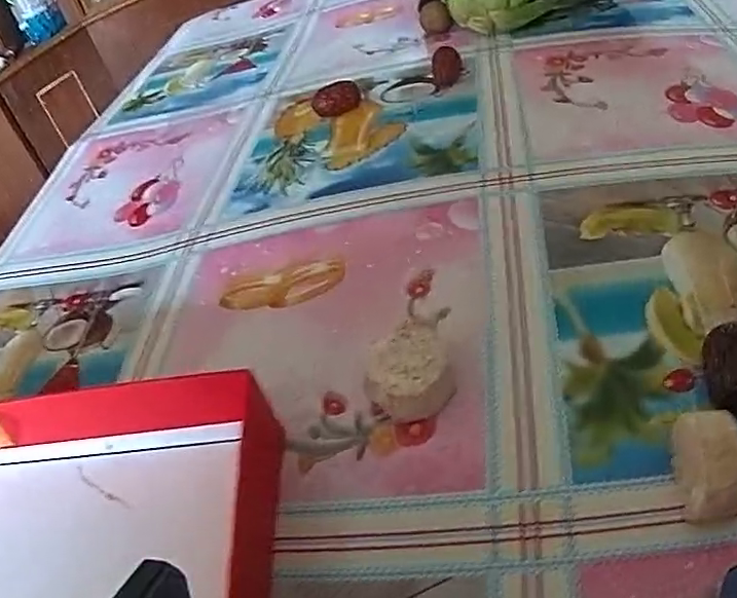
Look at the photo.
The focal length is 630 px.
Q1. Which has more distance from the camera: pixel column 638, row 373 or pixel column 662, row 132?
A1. pixel column 662, row 132

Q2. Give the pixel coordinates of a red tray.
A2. column 249, row 490

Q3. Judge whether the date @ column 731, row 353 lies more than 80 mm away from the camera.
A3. yes

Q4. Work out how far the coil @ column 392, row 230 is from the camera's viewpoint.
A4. not in view

